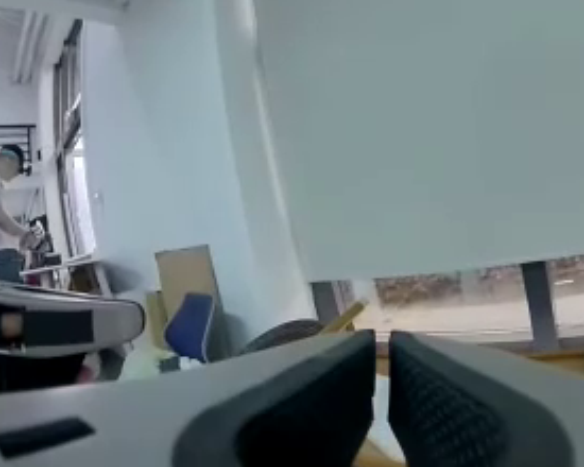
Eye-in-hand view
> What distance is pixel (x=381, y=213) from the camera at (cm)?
107 cm
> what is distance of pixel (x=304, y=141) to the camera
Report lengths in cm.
124 cm
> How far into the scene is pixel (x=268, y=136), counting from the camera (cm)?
136 cm
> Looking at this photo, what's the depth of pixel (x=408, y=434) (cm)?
10 cm
